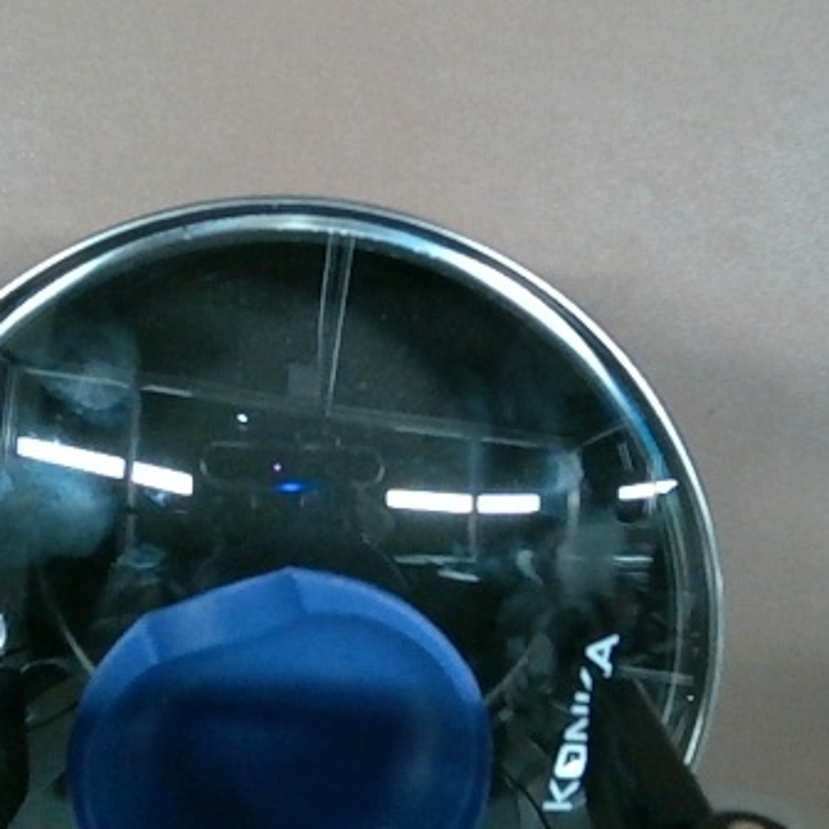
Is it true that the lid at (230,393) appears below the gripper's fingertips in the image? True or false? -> False.
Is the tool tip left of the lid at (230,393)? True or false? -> False.
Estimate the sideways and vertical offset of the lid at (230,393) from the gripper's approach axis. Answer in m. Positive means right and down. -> [-0.016, -0.055]
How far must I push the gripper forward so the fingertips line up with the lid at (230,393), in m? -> 0.027
